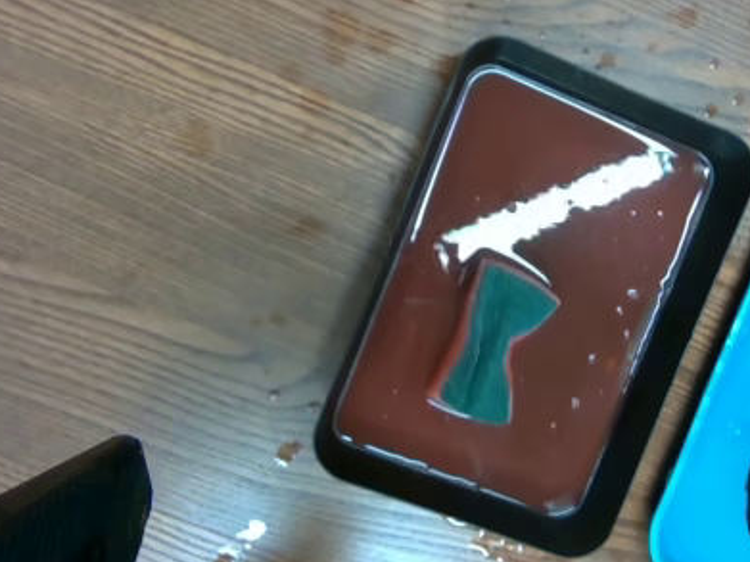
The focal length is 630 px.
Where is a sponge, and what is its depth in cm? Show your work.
Pixel: (511, 305)
Opposite edges: (462, 414), (523, 271)
Span in pixels = sqrt((523 - 462)^2 + (414 - 271)^2) = 155 px
Actual span ≈ 9.9 cm
Distance = focal length * actual span / span in pixels = 630 * 9.9 / 155 = 40.2 cm
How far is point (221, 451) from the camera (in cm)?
39.0
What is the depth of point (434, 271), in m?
0.390
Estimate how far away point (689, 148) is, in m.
0.394
